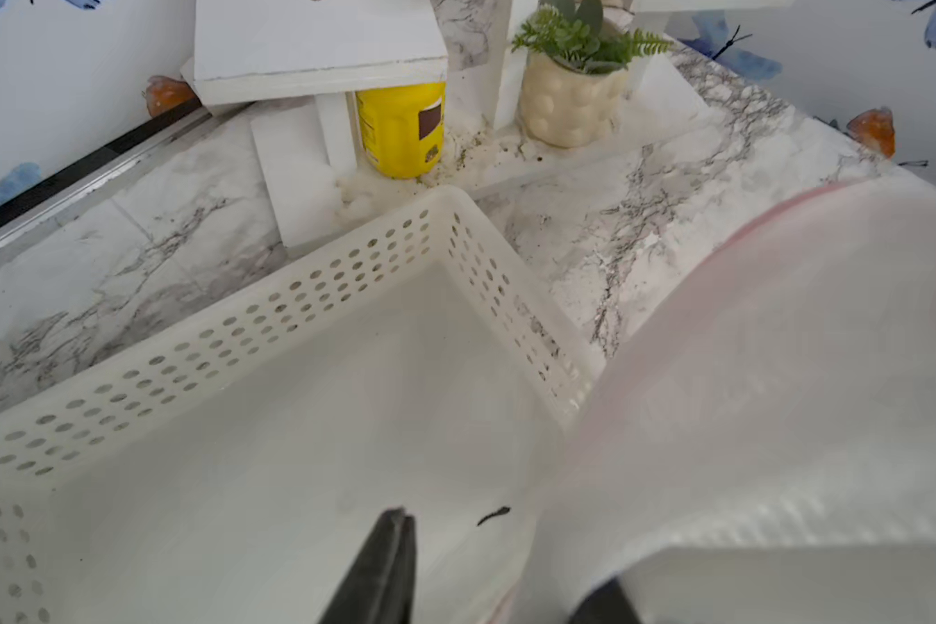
With respect to the gripper tips, the lateral displacement of the white perforated basket located at (137, 527) is 20.9 centimetres to the left.
The small potted plant located at (582, 55) lies at roughly 39.6 centimetres from the camera.
The end effector points straight at the small potted plant located at (582, 55) after shifting 9.1 centimetres to the right and 5.9 centimetres up.
The distance between the lens and the white perforated basket located at (137, 527) is 28.9 centimetres.
